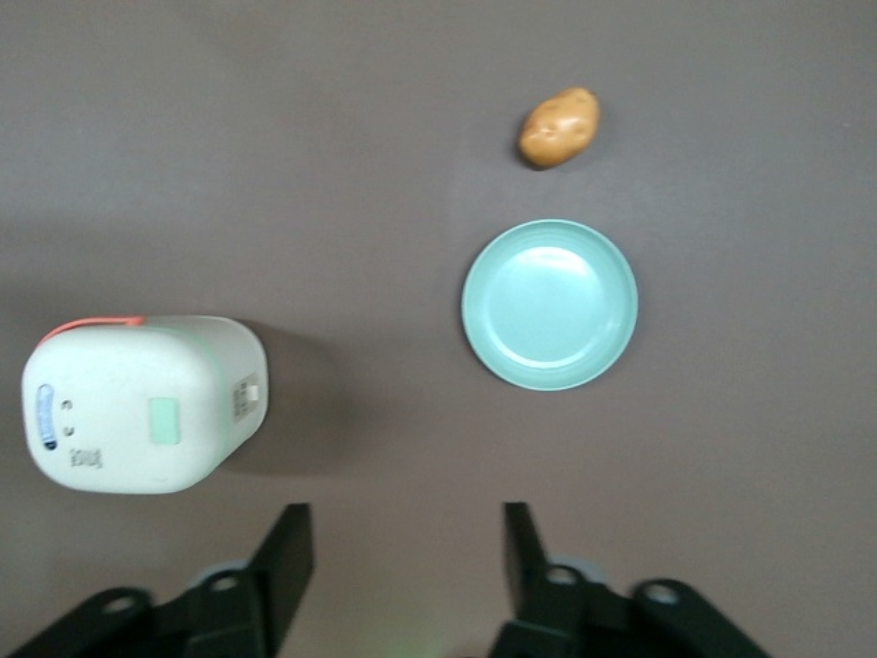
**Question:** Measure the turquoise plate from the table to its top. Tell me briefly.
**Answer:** It's 0.019 metres tall.

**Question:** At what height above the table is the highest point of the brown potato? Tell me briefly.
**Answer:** Its top is 0.051 metres up.

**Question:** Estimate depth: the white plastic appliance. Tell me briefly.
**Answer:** 0.481 metres.

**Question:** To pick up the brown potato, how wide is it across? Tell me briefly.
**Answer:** The brown potato: about 0.067 metres.

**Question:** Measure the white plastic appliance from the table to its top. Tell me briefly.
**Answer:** I'd say 0.183 metres.

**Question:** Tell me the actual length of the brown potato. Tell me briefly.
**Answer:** I'd guess 0.095 metres.

